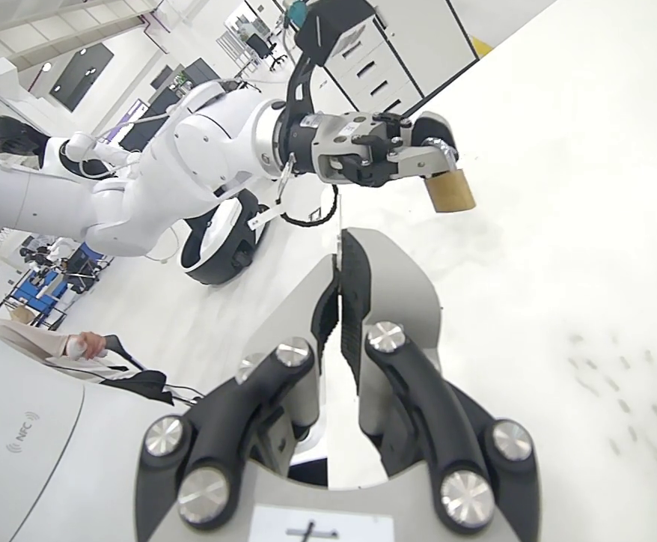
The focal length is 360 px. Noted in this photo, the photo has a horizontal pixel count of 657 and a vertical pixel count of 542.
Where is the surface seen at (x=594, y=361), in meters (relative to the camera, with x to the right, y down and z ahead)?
(0.164, 0.055, 0.215)

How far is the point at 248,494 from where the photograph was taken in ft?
0.194

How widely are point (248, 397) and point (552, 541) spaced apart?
8.13 inches

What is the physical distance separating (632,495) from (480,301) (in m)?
0.156

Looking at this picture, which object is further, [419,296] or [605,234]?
[605,234]

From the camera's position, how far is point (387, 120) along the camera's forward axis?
0.305 meters

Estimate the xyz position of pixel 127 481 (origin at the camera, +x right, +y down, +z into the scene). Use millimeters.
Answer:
(-208, 221, 372)

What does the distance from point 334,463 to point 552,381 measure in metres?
0.191

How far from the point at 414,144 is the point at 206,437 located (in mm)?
286

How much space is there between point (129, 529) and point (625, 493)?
42.0cm

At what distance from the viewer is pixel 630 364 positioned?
0.200m

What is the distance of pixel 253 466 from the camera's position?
6.5 cm

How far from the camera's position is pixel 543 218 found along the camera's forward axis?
29.7 cm

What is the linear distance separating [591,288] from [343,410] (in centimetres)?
22.8

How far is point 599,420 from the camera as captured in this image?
197 mm

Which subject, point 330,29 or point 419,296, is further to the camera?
point 330,29

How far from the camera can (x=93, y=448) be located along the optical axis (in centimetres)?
36.3

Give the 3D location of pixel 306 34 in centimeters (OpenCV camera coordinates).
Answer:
(-1.5, -18.4, 26.8)

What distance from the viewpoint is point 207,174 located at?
39.9 centimetres

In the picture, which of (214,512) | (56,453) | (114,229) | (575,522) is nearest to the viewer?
(214,512)

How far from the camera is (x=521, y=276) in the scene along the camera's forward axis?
282mm

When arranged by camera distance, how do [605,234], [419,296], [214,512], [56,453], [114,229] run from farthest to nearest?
[114,229] → [56,453] → [605,234] → [419,296] → [214,512]

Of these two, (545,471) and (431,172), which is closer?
(545,471)
